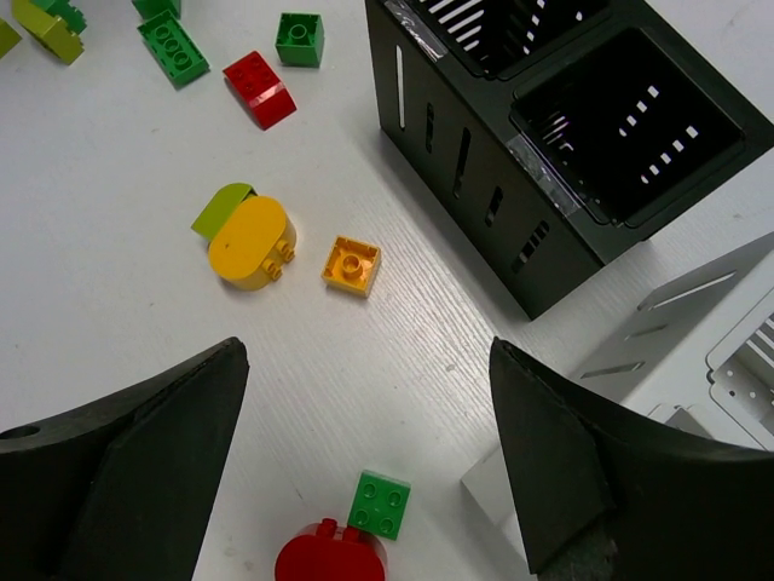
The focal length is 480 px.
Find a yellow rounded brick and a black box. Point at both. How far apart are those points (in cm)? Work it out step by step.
Yellow rounded brick: at (250, 248), depth ≈ 31.8 cm
Black box: at (565, 126), depth ≈ 29.9 cm
Gap across the image ≈ 21.8 cm
Depth gap = 31.8 − 29.9 = 1.9 cm
Distance = √(gap across the image² + depth gap²) = √(21.8² + 1.9²) = 21.9 cm
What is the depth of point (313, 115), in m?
0.375
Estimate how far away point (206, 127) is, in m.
0.378
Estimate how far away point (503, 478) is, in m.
0.223
